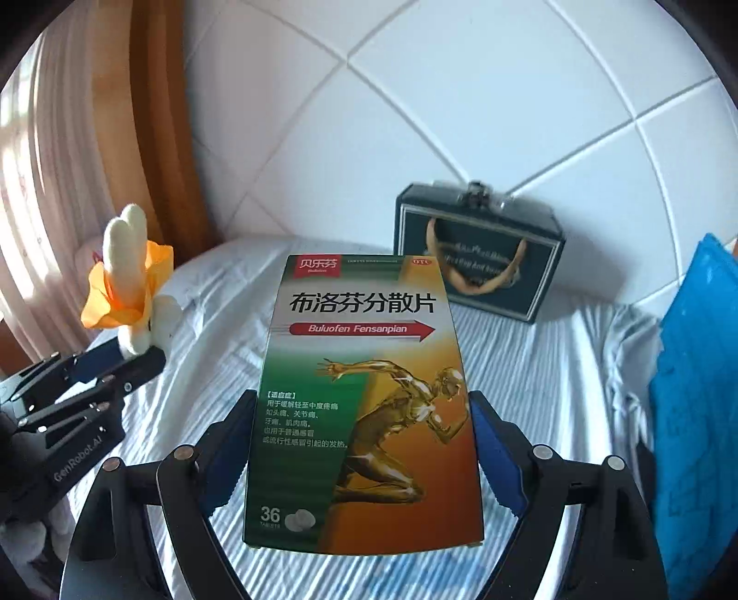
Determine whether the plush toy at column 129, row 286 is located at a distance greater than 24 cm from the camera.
No.
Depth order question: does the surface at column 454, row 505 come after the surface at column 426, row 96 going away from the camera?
No.
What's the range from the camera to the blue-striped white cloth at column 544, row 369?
Around 37.7 cm.
